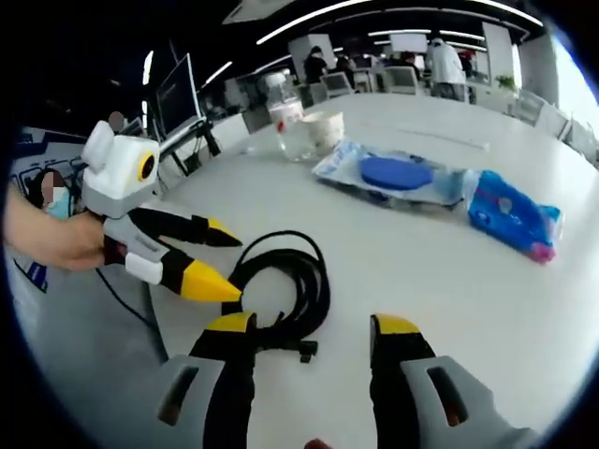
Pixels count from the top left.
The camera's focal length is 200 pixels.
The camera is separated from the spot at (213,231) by 20.2 cm.
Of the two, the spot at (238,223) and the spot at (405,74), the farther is the spot at (405,74).
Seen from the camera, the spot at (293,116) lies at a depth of 30.8 cm.
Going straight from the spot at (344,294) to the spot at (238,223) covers 18.5 cm.
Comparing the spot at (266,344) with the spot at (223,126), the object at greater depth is the spot at (223,126).
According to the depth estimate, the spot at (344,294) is 15.7 cm from the camera.
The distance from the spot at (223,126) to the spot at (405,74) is 221.6 cm.
